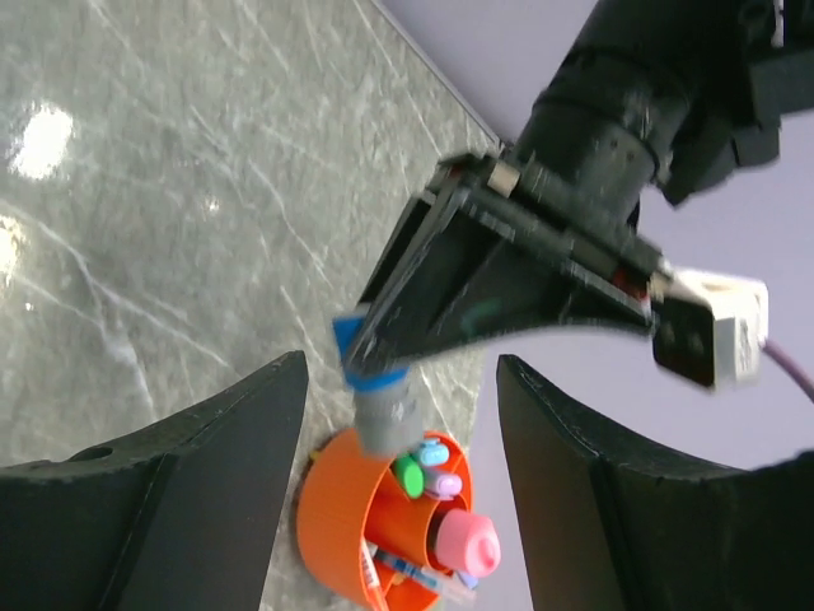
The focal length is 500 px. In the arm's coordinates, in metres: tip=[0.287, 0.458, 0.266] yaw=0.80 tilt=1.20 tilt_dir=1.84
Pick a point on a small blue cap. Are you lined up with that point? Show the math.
Small blue cap: at (346, 327)
Going straight down, the gripper lands at: (88, 346)
Offset right in the picture: about 0.030 m
Offset up in the picture: about 0.011 m
Picture right, in the arm's axes = (cos(yaw), sin(yaw)) = (cos(0.80), sin(0.80)) = (0.697, 0.717)
Picture up, in the arm's axes = (-sin(yaw), cos(yaw)) = (-0.717, 0.697)
Move = offset right * picture right + offset up * picture up = 0.030 * (0.697, 0.717) + 0.011 * (-0.717, 0.697) = (0.013, 0.029) m
Target = tip + move = (0.287, 0.458) + (0.013, 0.029) = (0.300, 0.487) m
Length of the move = sqrt(0.013^2 + 0.029^2) = 0.032 m
Lined up (within 0.02 m)? 0.032 >= 0.02, so no
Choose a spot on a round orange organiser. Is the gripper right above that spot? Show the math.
Round orange organiser: at (354, 503)
Going straight down, the gripper lands at: (88, 346)
Offset right in the picture: about 0.152 m
Offset up in the picture: about -0.117 m
Picture right, in the arm's axes = (cos(yaw), sin(yaw)) = (cos(0.80), sin(0.80)) = (0.697, 0.717)
Picture up, in the arm's axes = (-sin(yaw), cos(yaw)) = (-0.717, 0.697)
Move = offset right * picture right + offset up * picture up = 0.152 * (0.697, 0.717) + (-0.117) * (-0.717, 0.697) = (0.190, 0.027) m
Target = tip + move = (0.287, 0.458) + (0.190, 0.027) = (0.477, 0.485) m
Length of the move = sqrt(0.190^2 + 0.027^2) = 0.192 m
Lined up (within 0.02 m)? 0.192 >= 0.02, so no
